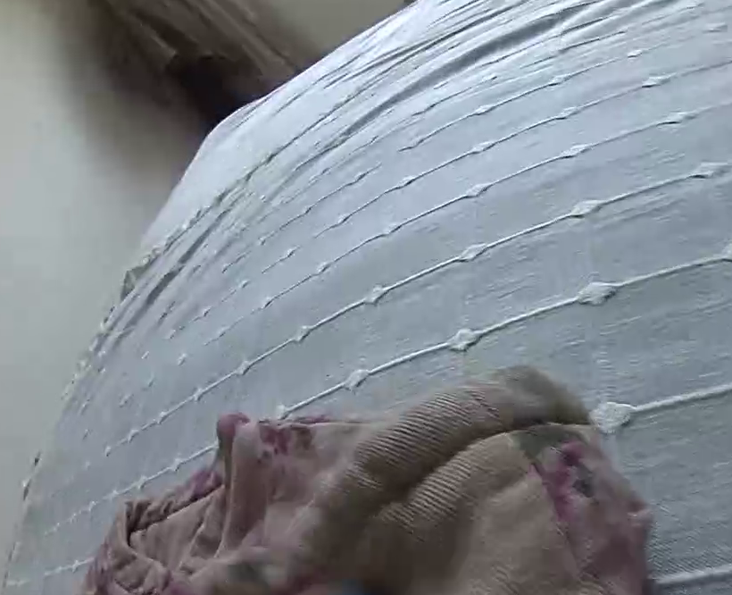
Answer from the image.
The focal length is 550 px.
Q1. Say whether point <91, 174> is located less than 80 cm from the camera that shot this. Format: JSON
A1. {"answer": false}

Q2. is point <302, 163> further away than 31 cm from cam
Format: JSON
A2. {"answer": true}

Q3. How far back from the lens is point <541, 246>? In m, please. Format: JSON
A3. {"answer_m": 0.305}

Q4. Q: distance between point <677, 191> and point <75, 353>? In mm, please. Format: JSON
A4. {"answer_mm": 1856}

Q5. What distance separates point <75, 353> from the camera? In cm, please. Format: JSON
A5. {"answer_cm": 169.5}

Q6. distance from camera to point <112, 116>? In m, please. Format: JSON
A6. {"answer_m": 2.092}

